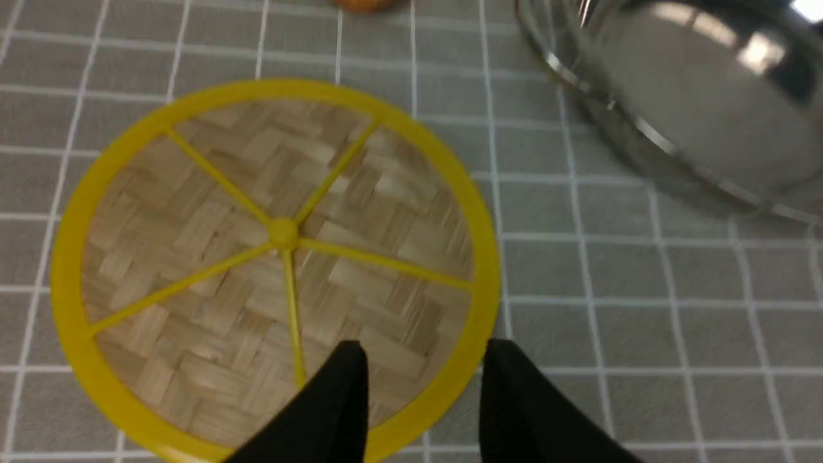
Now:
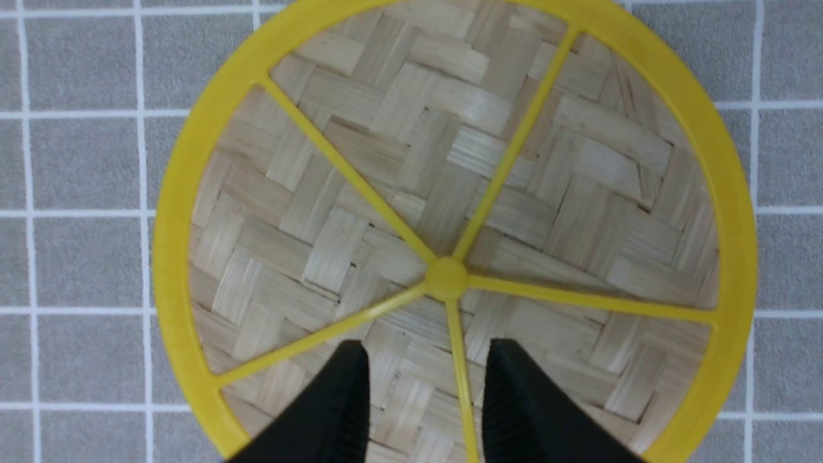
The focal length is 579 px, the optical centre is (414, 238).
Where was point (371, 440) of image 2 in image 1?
[219, 364]
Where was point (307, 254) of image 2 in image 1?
[181, 229]
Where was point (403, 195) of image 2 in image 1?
[258, 192]
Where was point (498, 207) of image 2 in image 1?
[323, 202]
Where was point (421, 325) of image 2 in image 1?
[264, 275]
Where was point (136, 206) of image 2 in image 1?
[47, 212]
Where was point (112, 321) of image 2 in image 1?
[0, 302]
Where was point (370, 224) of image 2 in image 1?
[232, 208]
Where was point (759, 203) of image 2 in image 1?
[503, 231]
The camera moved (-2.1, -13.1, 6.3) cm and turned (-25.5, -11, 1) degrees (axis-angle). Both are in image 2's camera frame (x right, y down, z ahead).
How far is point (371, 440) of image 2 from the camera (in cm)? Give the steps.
Same point in image 1: (219, 364)
Lens distortion: small
Without the rotation = (219, 364) rotated by (25.5, 11, -1) degrees = (338, 104)
Shift in y = 104 − 440 = -336 px
Pixels from centre = 104 − 238 = -134 px
Depth = (focal length × move down − pixels from centre × move ahead) / shift = (579 × (-13.1) − (-134) × 6.3) / (-336) = (-7584.9 − (-844.2)) / (-336) = -6740.7 / (-336) = 20.1 cm
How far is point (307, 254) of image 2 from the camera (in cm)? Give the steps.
Same point in image 1: (181, 229)
Lens distortion: small
Without the rotation = (181, 229) rotated by (25.5, 11, -1) degrees = (283, -37)
Shift in y = -37 − 254 = -291 px
Pixels from centre = -37 − 238 = -275 px
Depth = (focal length × move down − pixels from centre × move ahead) / shift = (579 × (-13.1) − (-275) × 6.3) / (-291) = (-7584.9 − (-1732.5)) / (-291) = -5852.4 / (-291) = 20.1 cm
